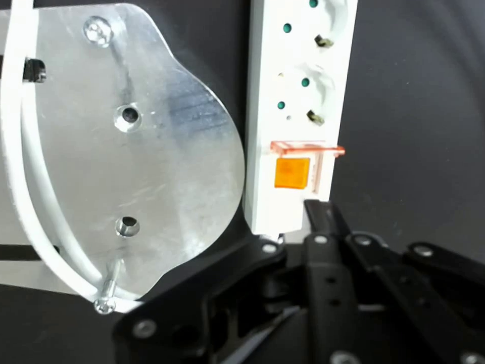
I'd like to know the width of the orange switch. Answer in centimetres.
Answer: 2.0 cm
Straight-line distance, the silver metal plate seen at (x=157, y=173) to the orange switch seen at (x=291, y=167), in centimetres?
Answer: 8.3 cm
